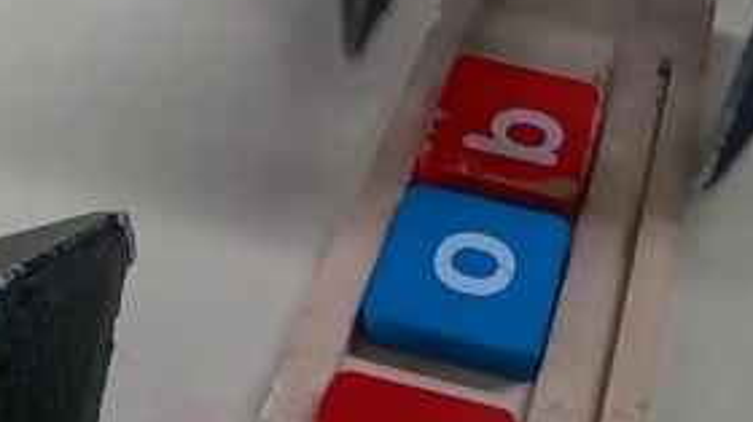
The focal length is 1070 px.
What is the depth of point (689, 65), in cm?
23.2
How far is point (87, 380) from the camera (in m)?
0.091
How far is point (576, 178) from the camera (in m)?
0.201
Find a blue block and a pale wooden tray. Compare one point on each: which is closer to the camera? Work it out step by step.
Blue block: pixel (471, 267), depth ~ 18.7 cm
Pale wooden tray: pixel (563, 12), depth ~ 24.3 cm
Compare the depths: 18.7 < 24.3
Answer: blue block
